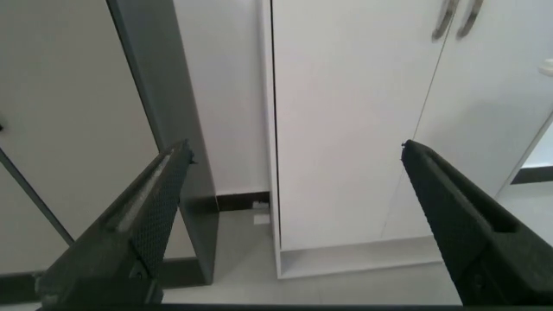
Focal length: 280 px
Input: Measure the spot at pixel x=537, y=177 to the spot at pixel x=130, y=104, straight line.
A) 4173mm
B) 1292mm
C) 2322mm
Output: B
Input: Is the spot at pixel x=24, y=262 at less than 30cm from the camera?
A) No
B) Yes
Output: A
